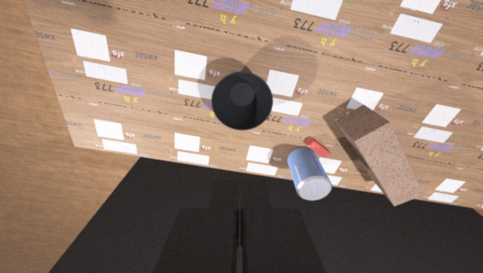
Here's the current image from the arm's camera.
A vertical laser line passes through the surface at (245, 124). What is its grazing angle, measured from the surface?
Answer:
18°
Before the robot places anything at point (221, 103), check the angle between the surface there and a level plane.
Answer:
56°
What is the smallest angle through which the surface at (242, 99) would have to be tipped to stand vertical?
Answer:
90°
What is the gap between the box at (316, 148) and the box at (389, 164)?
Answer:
1.9 inches
